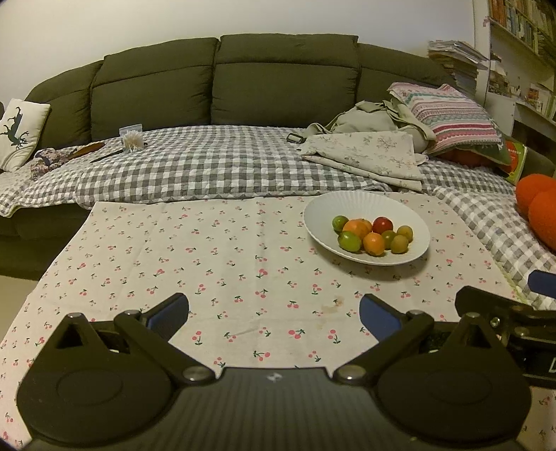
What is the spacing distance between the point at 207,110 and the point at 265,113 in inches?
9.49

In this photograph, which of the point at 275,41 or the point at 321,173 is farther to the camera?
the point at 275,41

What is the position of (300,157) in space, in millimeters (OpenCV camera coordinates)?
(52, -161, 606)

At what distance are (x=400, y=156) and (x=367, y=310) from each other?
0.621 meters

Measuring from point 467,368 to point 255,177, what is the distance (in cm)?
52.7

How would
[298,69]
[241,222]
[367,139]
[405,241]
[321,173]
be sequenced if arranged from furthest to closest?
[298,69], [367,139], [321,173], [241,222], [405,241]

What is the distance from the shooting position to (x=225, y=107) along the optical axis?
37.58 inches

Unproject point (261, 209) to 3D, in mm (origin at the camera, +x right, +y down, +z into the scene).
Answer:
(-31, -30, 499)

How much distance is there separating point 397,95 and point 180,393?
964mm

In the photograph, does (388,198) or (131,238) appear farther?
(388,198)

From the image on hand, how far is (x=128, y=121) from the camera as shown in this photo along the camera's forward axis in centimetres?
92.2

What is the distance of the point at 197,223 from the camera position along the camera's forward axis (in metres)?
0.462

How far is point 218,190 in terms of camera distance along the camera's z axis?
53.2 cm

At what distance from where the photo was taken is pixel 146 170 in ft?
1.759

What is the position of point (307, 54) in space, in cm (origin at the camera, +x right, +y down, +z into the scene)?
(12.0, -68.9, 89.8)

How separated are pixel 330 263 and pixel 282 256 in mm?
73

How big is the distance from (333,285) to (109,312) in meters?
0.305

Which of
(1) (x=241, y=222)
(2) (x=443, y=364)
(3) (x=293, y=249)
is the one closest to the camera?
(2) (x=443, y=364)

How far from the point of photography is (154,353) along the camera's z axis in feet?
0.213

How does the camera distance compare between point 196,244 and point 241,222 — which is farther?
point 241,222

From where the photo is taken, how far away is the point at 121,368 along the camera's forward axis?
0.053m

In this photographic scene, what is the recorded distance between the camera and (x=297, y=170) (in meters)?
0.567

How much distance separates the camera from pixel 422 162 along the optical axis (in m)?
0.626
